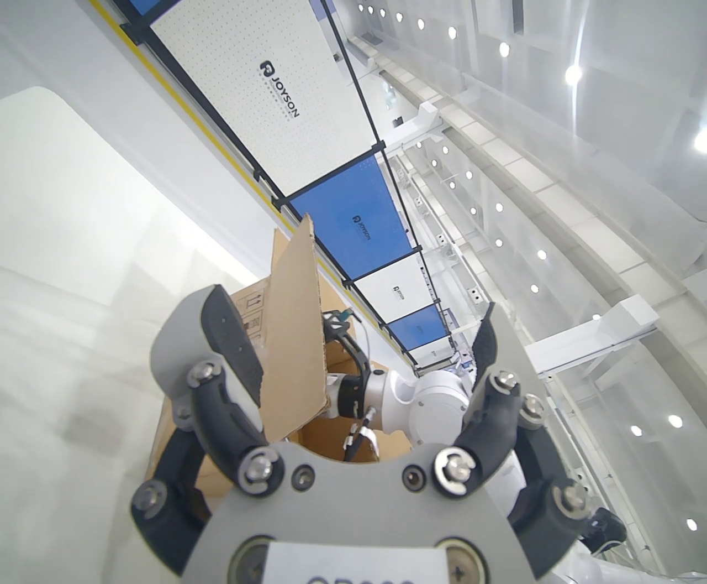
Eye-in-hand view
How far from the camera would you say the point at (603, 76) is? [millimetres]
5142
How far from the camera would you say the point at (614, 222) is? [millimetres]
6427
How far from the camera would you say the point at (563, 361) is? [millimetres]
6311
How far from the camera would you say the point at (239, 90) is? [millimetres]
1830
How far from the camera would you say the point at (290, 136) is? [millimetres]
2135
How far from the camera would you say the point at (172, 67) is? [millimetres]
1638
